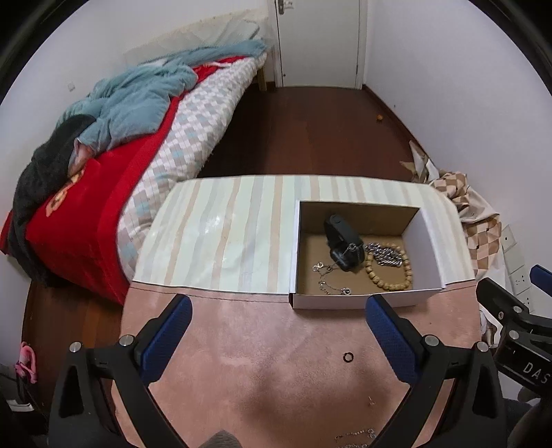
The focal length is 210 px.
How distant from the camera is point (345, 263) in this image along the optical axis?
0.269 meters

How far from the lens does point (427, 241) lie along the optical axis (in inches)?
8.68

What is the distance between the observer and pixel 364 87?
1.722 m

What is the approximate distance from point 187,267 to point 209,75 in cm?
105.5

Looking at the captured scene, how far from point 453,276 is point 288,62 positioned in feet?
7.318

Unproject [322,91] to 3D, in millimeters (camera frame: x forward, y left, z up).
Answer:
(1709, -436, 1399)

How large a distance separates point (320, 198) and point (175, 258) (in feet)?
0.840

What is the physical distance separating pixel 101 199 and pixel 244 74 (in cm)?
99.5

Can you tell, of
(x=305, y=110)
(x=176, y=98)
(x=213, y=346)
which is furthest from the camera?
(x=305, y=110)

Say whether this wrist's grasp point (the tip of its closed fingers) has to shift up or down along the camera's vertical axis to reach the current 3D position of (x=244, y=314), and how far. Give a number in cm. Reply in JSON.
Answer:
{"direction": "down", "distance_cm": 6.7}

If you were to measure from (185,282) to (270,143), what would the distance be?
1.106 meters

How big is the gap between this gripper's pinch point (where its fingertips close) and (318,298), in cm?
8.3

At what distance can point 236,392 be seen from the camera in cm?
19.6

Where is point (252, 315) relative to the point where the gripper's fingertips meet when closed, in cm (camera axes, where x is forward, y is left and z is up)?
(12.1, 3.1, -6.8)

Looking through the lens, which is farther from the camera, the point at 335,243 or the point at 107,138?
the point at 107,138

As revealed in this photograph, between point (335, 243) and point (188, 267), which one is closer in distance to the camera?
point (335, 243)

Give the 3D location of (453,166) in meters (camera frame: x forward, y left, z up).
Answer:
(0.759, -0.893, 0.343)

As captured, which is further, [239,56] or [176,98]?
[239,56]

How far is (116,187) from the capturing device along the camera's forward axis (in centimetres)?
33.3

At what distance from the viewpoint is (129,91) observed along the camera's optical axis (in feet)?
1.859

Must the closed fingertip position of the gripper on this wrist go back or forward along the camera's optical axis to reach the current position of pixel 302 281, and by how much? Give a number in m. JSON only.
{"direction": "forward", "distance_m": 0.141}

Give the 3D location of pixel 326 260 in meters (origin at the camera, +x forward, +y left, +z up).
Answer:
(0.286, -0.067, -0.036)

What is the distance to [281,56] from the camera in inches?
60.28

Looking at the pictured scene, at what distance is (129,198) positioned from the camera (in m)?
0.336

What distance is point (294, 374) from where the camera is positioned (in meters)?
0.207

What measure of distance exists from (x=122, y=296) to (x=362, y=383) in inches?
19.55

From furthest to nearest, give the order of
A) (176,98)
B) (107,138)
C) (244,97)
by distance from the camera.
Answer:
(244,97) → (176,98) → (107,138)
